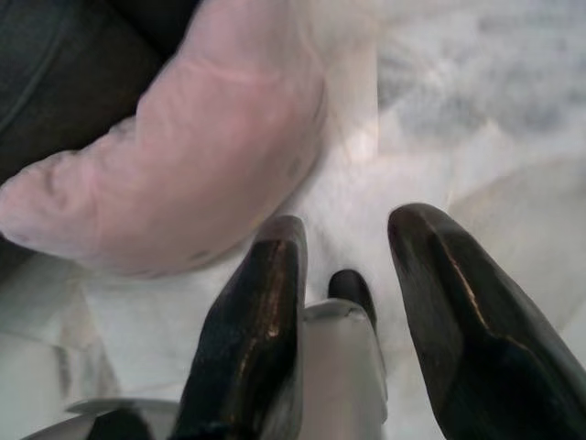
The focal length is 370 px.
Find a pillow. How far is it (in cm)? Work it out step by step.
Location: (191, 174)
Opposite edges: (72, 258), (305, 47)
Size in pixels = sqrt((305 - 72)^2 + (258 - 47)^2) = 314 px
Physical size ≈ 37.2 cm
Distance from the camera = focal length * physical size / size in pixels = 370 * 37.2 / 314 = 43.8 cm
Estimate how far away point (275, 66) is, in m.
0.404
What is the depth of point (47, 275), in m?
0.811
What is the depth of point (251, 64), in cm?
38.8
